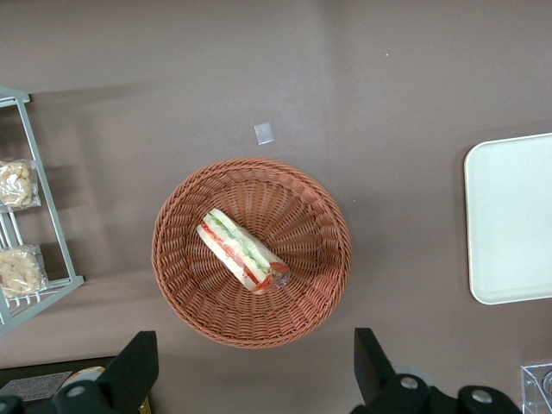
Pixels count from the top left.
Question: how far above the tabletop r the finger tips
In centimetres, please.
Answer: 38.1 centimeters

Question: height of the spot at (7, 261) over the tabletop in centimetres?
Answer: 11.6 centimeters

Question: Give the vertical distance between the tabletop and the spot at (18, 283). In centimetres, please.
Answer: 11.8 centimeters

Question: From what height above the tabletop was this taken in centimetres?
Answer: 53.3 centimeters

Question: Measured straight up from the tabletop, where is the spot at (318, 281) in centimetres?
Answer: 2.3 centimeters

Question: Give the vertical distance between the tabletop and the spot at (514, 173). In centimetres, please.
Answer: 0.0 centimeters

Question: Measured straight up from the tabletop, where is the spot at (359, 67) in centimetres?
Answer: 0.0 centimeters

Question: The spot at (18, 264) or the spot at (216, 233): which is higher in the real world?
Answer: the spot at (18, 264)

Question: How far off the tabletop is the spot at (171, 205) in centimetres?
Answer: 5.7 centimeters

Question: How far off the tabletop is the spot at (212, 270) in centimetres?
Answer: 1.7 centimeters

